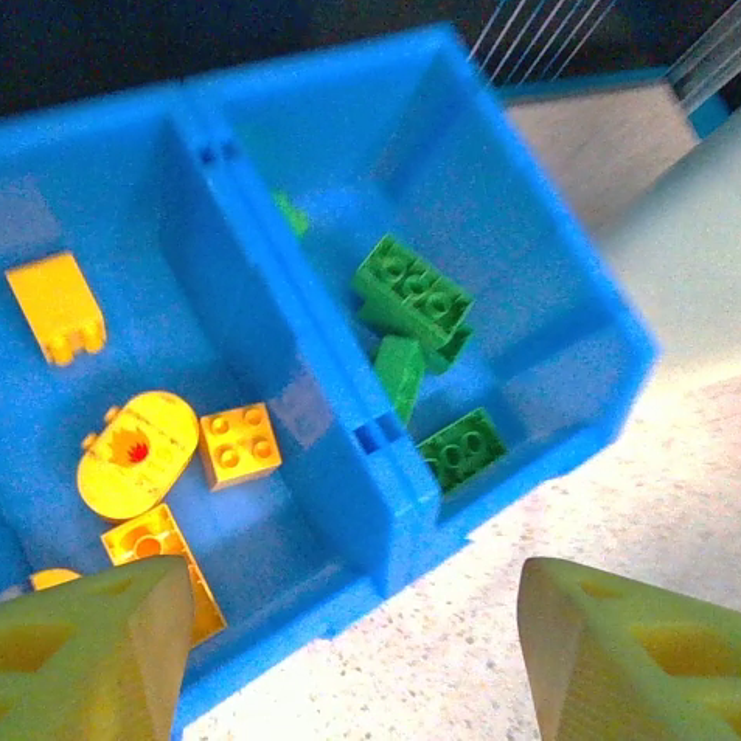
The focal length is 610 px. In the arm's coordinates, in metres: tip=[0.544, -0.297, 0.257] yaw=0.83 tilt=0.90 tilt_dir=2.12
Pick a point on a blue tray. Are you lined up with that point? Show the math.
Blue tray: at (500, 182)
Where the gripper would land, going straight down: (207, 600)
Gap right in the picture ≈ 0.127 m
Gap up in the picture ≈ 0.208 m
Picture right, in the arm's axes = (cos(yaw), sin(yaw)) = (cos(0.83), sin(0.83)) = (0.675, 0.738)
Picture up, in the arm's axes = (-sin(yaw), cos(yaw)) = (-0.738, 0.675)
Move = gap right * picture right + gap up * picture up = 0.127 * (0.675, 0.738) + 0.208 * (-0.738, 0.675) = (-0.068, 0.234) m
New position = tip + move = (0.544, -0.297) + (-0.068, 0.234) = (0.476, -0.063) m
Length of the move = sqrt((-0.068)^2 + 0.234^2) = 0.244 m
Lined up (within 0.02 m)? 0.244 >= 0.02, so no
